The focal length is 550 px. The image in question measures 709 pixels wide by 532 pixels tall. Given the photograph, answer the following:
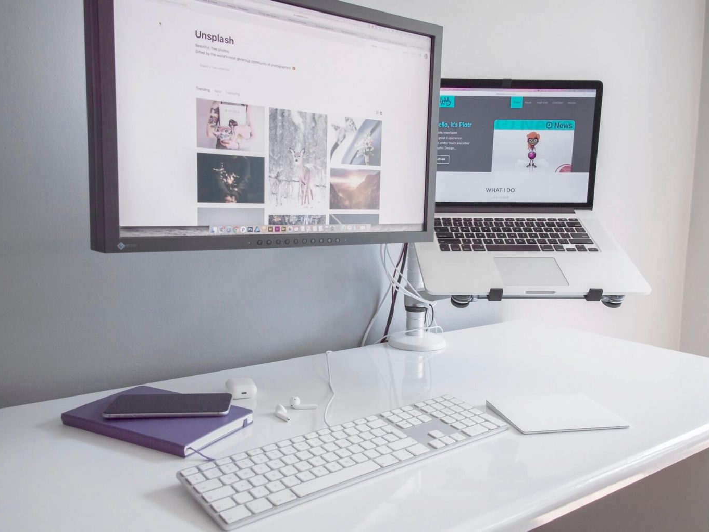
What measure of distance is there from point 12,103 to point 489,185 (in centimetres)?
83

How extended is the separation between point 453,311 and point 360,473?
2.59 feet

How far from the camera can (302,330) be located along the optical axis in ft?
3.41

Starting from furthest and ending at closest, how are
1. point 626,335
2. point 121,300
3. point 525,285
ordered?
1. point 626,335
2. point 525,285
3. point 121,300

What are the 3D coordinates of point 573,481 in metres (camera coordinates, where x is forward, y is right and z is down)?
(0.53, 0.21, 0.21)

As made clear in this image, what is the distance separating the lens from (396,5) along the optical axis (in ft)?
3.62

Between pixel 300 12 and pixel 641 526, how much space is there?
0.95m

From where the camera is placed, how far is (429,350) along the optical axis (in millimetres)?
1009

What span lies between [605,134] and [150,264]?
1.23m

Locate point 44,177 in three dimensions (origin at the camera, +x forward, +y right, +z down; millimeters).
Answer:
(737, -417, -118)

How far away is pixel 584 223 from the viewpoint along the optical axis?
113cm

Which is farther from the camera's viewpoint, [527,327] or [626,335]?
[626,335]

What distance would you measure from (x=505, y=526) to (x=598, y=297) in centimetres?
64

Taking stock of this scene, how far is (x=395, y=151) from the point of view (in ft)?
2.83

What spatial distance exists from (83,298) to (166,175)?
0.83ft

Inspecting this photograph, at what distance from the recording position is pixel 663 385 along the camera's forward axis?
818mm

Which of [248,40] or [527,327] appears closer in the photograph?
[248,40]

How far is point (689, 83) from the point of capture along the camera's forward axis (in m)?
1.61

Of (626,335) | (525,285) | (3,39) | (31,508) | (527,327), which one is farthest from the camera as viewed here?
(626,335)

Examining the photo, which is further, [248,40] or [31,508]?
[248,40]

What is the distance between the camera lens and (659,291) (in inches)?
65.4

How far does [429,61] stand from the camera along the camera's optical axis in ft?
2.88

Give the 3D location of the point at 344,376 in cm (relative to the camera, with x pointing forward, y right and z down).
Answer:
(85, -2, 17)
